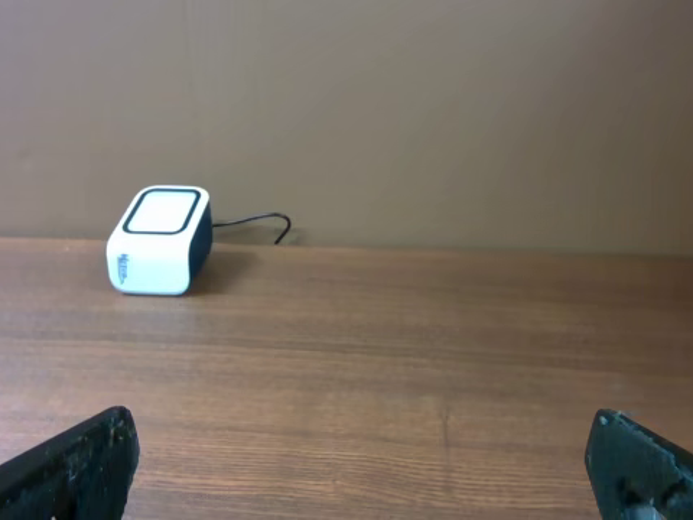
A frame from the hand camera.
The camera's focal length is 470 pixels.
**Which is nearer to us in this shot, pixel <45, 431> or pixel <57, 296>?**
pixel <45, 431>

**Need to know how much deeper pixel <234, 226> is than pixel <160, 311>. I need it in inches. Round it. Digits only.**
6

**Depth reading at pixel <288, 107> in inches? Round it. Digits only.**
23

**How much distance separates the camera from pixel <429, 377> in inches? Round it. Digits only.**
16

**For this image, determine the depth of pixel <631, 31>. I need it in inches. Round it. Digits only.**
20

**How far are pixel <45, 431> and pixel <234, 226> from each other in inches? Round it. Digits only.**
14

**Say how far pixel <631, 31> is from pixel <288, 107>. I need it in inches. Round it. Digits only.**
16

